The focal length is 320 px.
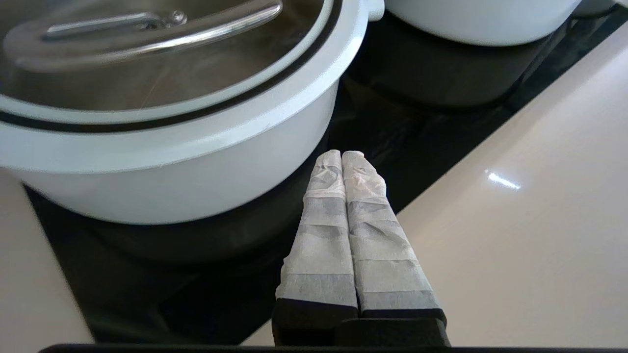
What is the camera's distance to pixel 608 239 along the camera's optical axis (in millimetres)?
318

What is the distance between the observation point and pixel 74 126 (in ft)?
0.562

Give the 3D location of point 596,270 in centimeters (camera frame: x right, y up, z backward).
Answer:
(26.9, -8.5, -30.0)

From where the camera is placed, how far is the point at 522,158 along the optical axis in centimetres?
35.8

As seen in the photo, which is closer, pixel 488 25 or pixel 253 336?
pixel 253 336

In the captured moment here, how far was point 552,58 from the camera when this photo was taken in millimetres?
455

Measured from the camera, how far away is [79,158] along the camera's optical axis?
164mm

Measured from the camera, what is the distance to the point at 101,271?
0.253 meters

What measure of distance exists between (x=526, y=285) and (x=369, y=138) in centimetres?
20.2

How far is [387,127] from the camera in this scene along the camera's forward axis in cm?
35.8

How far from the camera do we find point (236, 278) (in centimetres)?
26.2

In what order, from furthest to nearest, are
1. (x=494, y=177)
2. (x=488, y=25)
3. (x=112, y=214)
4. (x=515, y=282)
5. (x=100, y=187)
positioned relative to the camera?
(x=488, y=25) → (x=494, y=177) → (x=515, y=282) → (x=112, y=214) → (x=100, y=187)

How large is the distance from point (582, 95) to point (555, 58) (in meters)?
0.071

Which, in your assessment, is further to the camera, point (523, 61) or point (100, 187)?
point (523, 61)

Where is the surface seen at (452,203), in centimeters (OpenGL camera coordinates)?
(13.8, -2.3, -31.9)

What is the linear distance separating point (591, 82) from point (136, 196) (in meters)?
0.572

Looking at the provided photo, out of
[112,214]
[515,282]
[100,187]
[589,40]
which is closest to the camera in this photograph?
[100,187]

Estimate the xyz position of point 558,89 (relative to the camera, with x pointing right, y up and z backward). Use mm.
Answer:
(327, 123, -422)

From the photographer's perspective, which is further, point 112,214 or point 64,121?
point 112,214

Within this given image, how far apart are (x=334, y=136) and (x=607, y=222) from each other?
298 millimetres

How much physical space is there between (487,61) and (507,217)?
238mm

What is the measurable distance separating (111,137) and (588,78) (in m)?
0.574

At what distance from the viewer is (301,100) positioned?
0.649ft
